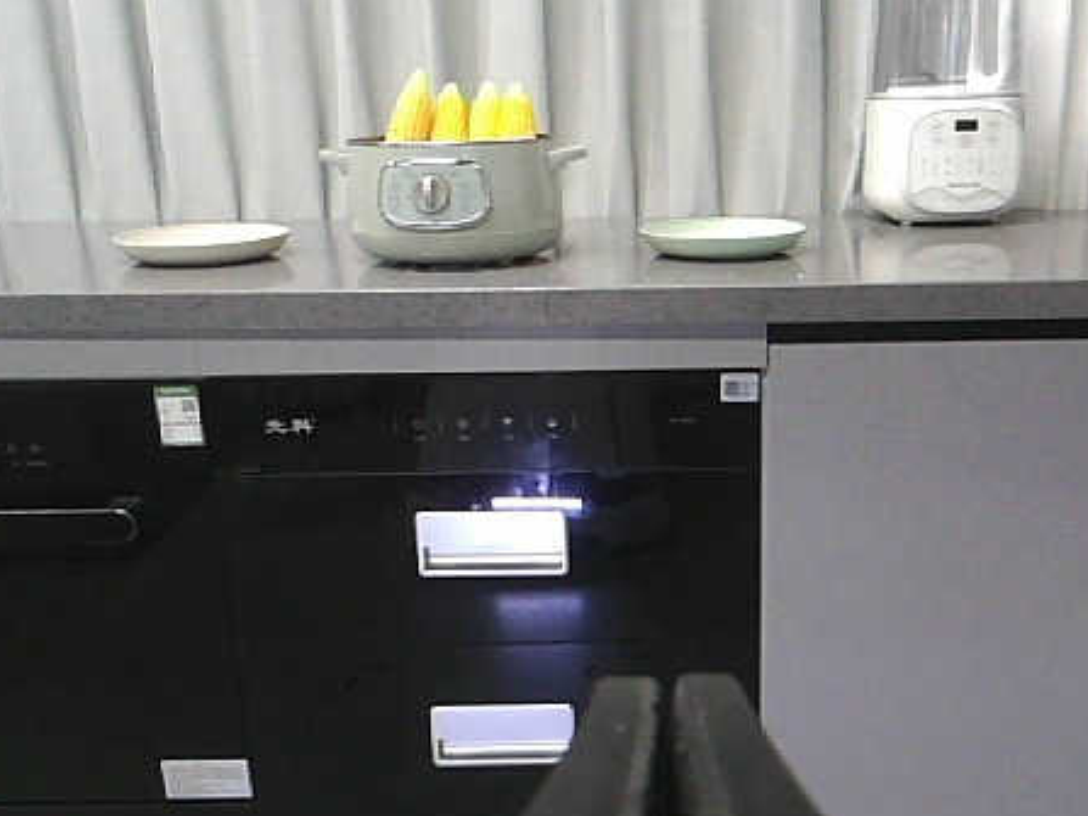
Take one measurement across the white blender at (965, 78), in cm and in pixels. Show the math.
True span ≈ 20.1 cm
Endpoints: (875, 76), (1021, 80)
Apparent span = √((1021 - 875)² + (80 - 76)²) = 146 px
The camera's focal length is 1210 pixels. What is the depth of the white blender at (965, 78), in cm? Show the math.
Depth = focal length · true span / apparent span = 1210 · 20.1 / 146 = 166.6 cm
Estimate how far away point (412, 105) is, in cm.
146.9
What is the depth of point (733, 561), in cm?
129.6
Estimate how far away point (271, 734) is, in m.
1.39
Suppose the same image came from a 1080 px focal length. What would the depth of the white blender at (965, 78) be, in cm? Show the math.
Depth = focal length · true span / apparent span = 1080 · 20.1 / 146 = 148.7 cm
